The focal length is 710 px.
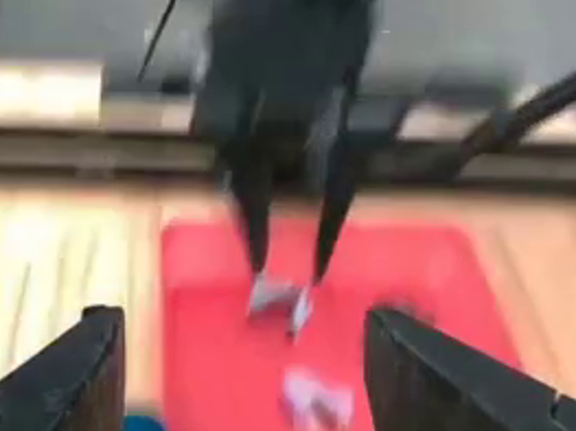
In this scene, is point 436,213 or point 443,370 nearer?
point 443,370

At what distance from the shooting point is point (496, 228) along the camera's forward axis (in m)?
0.71

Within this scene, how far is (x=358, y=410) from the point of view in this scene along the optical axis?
21.37 inches

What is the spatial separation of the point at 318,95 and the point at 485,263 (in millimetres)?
405

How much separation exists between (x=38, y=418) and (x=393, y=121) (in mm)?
273

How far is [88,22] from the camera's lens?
2.36 meters

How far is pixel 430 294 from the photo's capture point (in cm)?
63.5

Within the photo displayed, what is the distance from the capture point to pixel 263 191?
1.122 ft

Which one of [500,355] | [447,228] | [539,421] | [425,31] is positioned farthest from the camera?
[425,31]

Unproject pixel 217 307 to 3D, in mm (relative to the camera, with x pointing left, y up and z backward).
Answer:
(60, -77, -589)

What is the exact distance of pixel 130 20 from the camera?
239.8cm

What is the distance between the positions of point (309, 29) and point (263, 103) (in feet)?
0.13

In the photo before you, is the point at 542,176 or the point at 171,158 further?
the point at 542,176

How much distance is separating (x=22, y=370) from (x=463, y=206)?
2.220 ft

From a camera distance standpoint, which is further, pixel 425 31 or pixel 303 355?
pixel 425 31

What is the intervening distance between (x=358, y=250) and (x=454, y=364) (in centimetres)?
52.7

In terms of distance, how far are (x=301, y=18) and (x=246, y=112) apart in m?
0.05

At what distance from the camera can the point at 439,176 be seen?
0.71 meters

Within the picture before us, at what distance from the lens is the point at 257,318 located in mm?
587

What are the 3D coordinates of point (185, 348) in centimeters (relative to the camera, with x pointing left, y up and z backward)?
(8.2, -10.6, -55.4)

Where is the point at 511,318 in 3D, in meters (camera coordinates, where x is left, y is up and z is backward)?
(-0.187, -0.088, -0.635)

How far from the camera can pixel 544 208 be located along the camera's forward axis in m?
0.74

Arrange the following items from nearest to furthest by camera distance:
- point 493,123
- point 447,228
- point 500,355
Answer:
1. point 500,355
2. point 447,228
3. point 493,123
